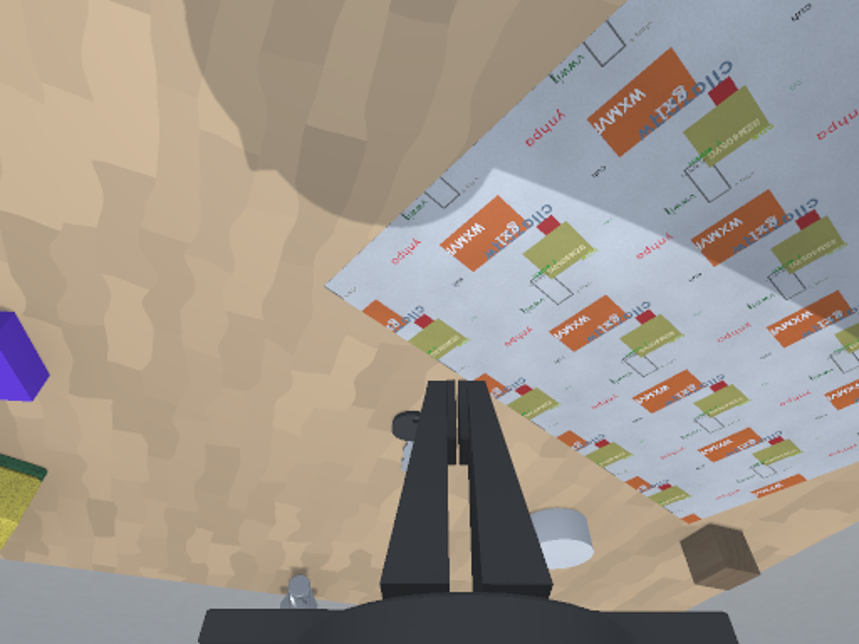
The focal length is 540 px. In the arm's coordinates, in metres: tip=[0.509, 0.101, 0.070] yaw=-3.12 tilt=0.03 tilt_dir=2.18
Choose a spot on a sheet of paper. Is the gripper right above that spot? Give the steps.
Sheet of paper: at (656, 250)
Going straight down, the gripper lands at: (447, 230)
Gap right in the picture ≈ 0.080 m
Gap up in the picture ≈ -0.011 m
Picture right, in the arm's axes = (cos(yaw), sin(yaw)) = (cos(-3.12), sin(-3.12)) = (-1.000, -0.022)
Picture up, in the arm's axes = (-sin(yaw), cos(yaw)) = (0.022, -1.000)
Move = gap right × picture right + gap up × picture up = 0.080 × (-1.000, -0.022) + (-0.011) × (0.022, -1.000) = (-0.080, 0.009) m
New position = tip + move = (0.509, 0.101) + (-0.080, 0.009) = (0.429, 0.110) m
Length of the move = √((-0.080)² + 0.009²) = 0.081 m
Lined up (within 0.02 m)? 0.081 ≥ 0.02, so no
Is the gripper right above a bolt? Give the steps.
Bolt: at (299, 594)
Going straight down, the gripper lands at: (447, 230)
Gap right in the picture ≈ -0.105 m
Gap up in the picture ≈ -0.298 m
Picture right, in the arm's axes = (cos(yaw), sin(yaw)) = (cos(-3.12), sin(-3.12)) = (-1.000, -0.022)
Picture up, in the arm's axes = (-sin(yaw), cos(yaw)) = (0.022, -1.000)
Move = gap right × picture right + gap up × picture up = -0.105 × (-1.000, -0.022) + (-0.298) × (0.022, -1.000) = (0.098, 0.300) m
New position = tip + move = (0.509, 0.101) + (0.098, 0.300) = (0.607, 0.401) m
Length of the move = √(0.098² + 0.300²) = 0.316 m
Lined up (within 0.02 m)? 0.316 ≥ 0.02, so no
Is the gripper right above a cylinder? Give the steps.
Cylinder: at (562, 537)
Going straight down, the gripper lands at: (447, 230)
Gap right in the picture ≈ 0.071 m
Gap up in the picture ≈ -0.212 m
Picture right, in the arm's axes = (cos(yaw), sin(yaw)) = (cos(-3.12), sin(-3.12)) = (-1.000, -0.022)
Picture up, in the arm's axes = (-sin(yaw), cos(yaw)) = (0.022, -1.000)
Move = gap right × picture right + gap up × picture up = 0.071 × (-1.000, -0.022) + (-0.212) × (0.022, -1.000) = (-0.076, 0.210) m
New position = tip + move = (0.509, 0.101) + (-0.076, 0.210) = (0.433, 0.311) m
Length of the move = √((-0.076)² + 0.210²) = 0.223 m
Lined up (within 0.02 m)? 0.223 ≥ 0.02, so no
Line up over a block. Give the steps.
Block: at (718, 557)
Going straight down, the gripper lands at: (447, 230)
Gap right in the picture ≈ 0.174 m
Gap up in the picture ≈ -0.237 m
Picture right, in the arm's axes = (cos(yaw), sin(yaw)) = (cos(-3.12), sin(-3.12)) = (-1.000, -0.022)
Picture up, in the arm's axes = (-sin(yaw), cos(yaw)) = (0.022, -1.000)
Move = gap right × picture right + gap up × picture up = 0.174 × (-1.000, -0.022) + (-0.237) × (0.022, -1.000) = (-0.179, 0.233) m
New position = tip + move = (0.509, 0.101) + (-0.179, 0.233) = (0.330, 0.334) m
Length of the move = √((-0.179)² + 0.233²) = 0.294 m
Already lined up (within 0.02 m)? 0.294 ≥ 0.02, so no
